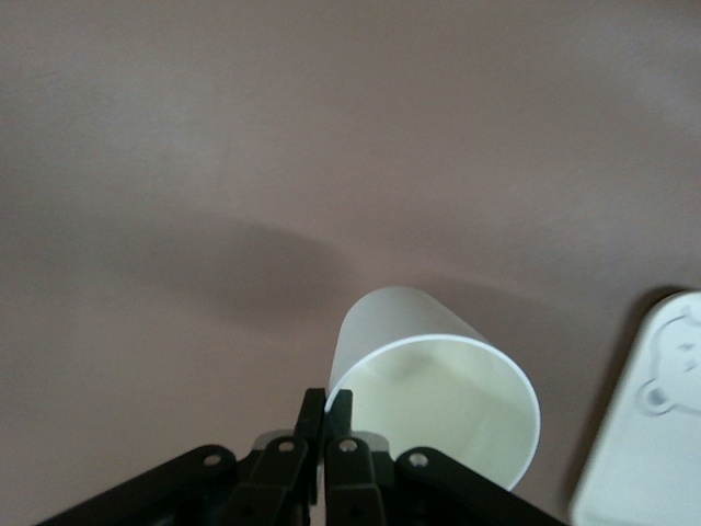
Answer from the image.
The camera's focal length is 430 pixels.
<question>Work out how far the cup at pixel (438, 378) is from the camera's viewpoint.</question>
<answer>9 in</answer>
<question>Along the viewing direction, how far away is point (220, 302)?</question>
<answer>12 in</answer>
<question>What is the Euclidean distance between point (321, 491) and the cup at pixel (438, 378)?</question>
<answer>5 in</answer>
<question>I need to know which of point (535, 172) and point (376, 396) is farther from the camera.</question>
<answer>point (535, 172)</answer>
<question>Range to point (81, 209)?</question>
<answer>12 in</answer>
<question>Please estimate how far point (376, 396) lies from point (231, 368).</question>
<answer>6 in</answer>
<question>How much distance separates the camera from point (214, 122)?</question>
<answer>12 in</answer>
